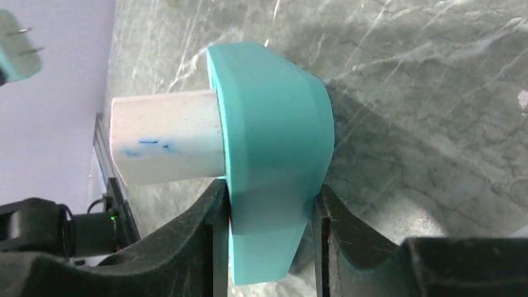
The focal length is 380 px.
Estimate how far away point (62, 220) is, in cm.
49.0
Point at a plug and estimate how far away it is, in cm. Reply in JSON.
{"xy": [7, 48], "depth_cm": 23.1}
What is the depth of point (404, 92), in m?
0.158
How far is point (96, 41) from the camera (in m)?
0.662
